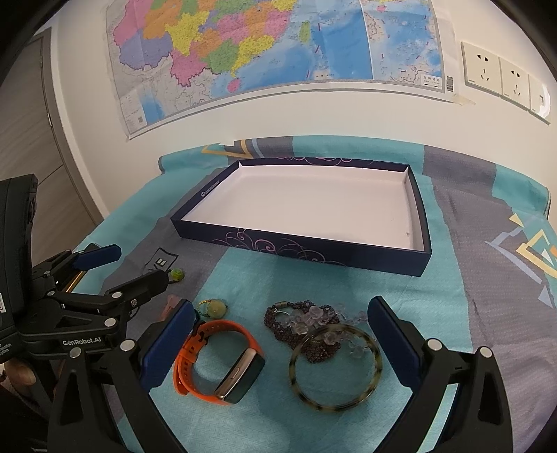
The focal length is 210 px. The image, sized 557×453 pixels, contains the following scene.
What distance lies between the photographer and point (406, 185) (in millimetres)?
268

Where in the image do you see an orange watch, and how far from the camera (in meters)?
(219, 362), 0.142 meters

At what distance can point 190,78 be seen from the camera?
368 millimetres

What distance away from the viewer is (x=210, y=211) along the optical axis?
1.009ft

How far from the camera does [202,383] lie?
0.129m

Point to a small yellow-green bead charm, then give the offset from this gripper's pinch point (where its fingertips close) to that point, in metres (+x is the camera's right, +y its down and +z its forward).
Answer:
(213, 308), offset (-0.058, 0.022, 0.042)

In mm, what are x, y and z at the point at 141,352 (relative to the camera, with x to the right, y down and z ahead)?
(-52, 42, 59)

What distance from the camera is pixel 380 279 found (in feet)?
0.565

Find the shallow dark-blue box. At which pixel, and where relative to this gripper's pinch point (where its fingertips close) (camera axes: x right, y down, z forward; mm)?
[299,249], offset (18, -29, 69)

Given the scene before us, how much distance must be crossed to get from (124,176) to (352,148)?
91.5 cm

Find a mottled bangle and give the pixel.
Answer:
(336, 368)

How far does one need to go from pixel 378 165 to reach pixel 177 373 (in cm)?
34.9

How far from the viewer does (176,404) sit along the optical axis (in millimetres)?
114

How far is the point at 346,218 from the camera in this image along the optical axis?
0.241 metres

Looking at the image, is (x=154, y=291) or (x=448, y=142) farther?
(x=448, y=142)

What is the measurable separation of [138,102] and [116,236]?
1.533 feet

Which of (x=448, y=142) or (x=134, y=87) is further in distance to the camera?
(x=134, y=87)

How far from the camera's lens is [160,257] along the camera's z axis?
249mm

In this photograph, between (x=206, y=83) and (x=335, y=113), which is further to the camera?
(x=206, y=83)

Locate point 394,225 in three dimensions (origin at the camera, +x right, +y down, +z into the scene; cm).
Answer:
(13.1, -1.7, 21.8)

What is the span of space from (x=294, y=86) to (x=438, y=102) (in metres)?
0.270
